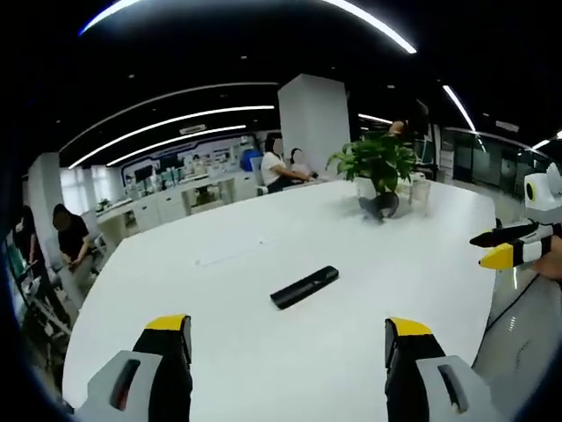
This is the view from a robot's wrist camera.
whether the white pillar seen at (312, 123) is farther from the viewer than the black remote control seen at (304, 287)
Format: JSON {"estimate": true}
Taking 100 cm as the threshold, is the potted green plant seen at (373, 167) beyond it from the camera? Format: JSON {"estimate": false}
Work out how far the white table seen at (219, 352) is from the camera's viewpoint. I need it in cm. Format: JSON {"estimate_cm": 22}
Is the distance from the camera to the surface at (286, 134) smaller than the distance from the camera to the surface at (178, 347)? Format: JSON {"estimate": false}
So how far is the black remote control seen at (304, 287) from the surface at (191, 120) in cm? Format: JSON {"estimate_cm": 485}
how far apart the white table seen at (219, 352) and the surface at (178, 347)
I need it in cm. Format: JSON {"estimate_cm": 22}
